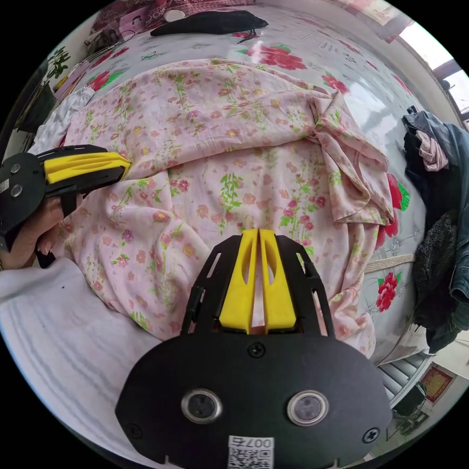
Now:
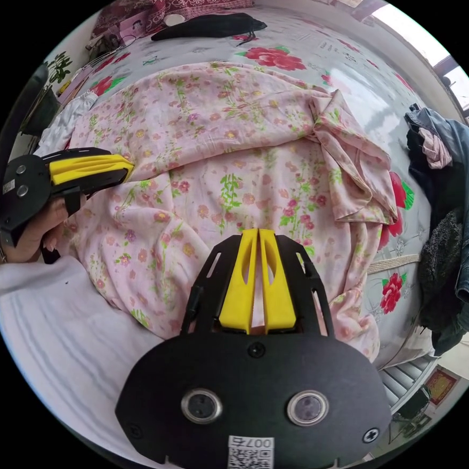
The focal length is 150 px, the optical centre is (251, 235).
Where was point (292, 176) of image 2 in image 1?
[293, 177]
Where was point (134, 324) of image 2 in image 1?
[133, 327]
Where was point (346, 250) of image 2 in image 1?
[344, 250]
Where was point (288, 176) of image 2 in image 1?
[288, 177]
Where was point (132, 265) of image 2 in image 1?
[130, 266]
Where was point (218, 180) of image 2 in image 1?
[218, 179]
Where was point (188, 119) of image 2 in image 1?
[187, 116]
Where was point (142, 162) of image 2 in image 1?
[139, 160]
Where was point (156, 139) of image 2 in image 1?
[154, 136]
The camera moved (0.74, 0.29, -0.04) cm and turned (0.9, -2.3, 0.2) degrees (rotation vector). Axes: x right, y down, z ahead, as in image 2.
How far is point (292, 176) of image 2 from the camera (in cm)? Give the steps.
In image 1: (293, 177)
Lens distortion: small
Corrected for the turn = (293, 177) rotated by (-0.9, 2.3, -0.2) degrees = (299, 179)
Shift in x = 299 - 292 = 7 px, too small to triangulate
Depth by eye ≈ 17.8 cm
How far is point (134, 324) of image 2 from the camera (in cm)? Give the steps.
In image 1: (133, 327)
Lens distortion: too large to triangulate
Depth by eye ≈ 12.5 cm
